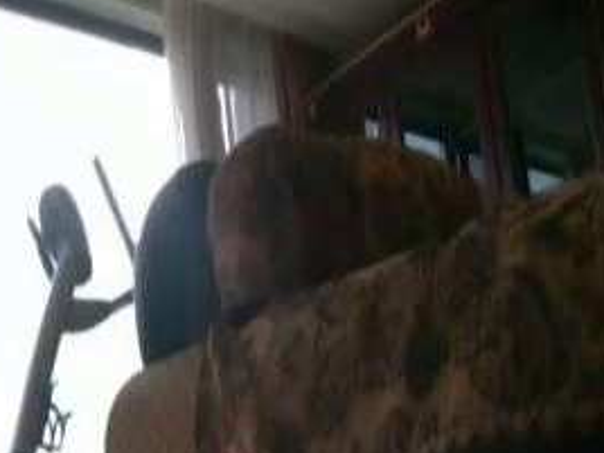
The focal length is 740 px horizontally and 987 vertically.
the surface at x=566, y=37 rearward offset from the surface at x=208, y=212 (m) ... 1.7
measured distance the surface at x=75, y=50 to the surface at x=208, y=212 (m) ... 2.5
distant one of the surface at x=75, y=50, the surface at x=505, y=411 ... surface at x=75, y=50
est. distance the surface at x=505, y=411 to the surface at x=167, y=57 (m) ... 3.2
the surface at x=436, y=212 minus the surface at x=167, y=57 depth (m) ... -2.2
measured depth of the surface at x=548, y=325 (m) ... 0.6
